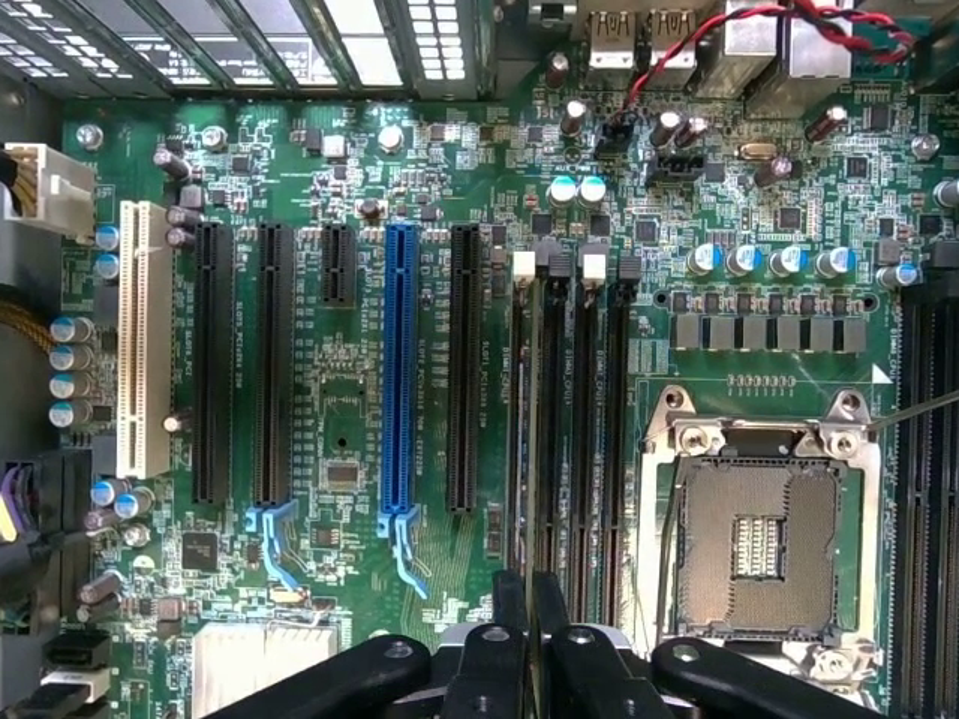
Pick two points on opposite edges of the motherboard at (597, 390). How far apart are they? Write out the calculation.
Real size: about 26.9 cm
Edges: (74, 397), (895, 387)
Apparent size = sqrt((895 - 74)^2 + (397 - 387)^2) = 821 px
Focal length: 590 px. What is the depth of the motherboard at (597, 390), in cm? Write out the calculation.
Distance = focal length * real size / apparent size = 590 * 26.9 / 821 = 19.3 cm
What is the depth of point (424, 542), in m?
0.19
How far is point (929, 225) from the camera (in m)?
0.19
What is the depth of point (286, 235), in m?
0.19
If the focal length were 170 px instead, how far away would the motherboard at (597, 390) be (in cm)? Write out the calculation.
Distance = focal length * real size / apparent size = 170 * 26.9 / 821 = 5.6 cm
